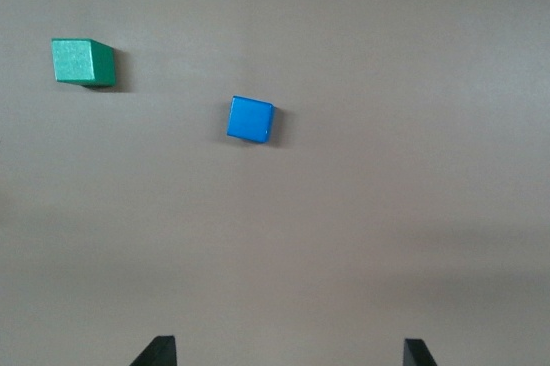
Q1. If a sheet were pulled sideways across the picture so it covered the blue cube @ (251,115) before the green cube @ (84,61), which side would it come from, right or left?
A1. right

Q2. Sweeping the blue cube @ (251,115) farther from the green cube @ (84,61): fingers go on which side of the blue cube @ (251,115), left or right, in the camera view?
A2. left

